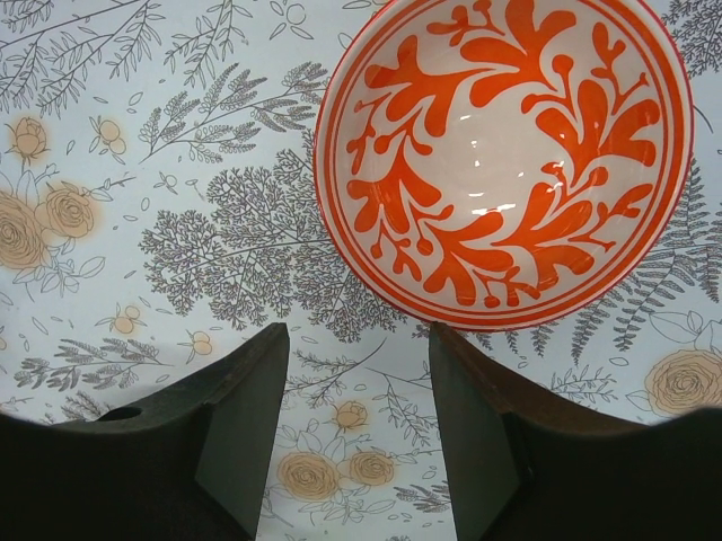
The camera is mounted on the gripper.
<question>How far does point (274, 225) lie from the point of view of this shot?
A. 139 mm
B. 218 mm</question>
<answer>B</answer>
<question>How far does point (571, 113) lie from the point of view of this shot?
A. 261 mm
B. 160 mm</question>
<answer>B</answer>
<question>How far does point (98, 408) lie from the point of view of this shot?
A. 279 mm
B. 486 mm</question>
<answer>A</answer>
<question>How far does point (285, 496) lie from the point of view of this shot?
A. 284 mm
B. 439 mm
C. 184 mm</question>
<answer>A</answer>
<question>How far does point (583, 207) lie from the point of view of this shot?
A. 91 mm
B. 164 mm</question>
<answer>B</answer>
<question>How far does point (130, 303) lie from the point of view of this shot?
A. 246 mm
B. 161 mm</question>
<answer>A</answer>
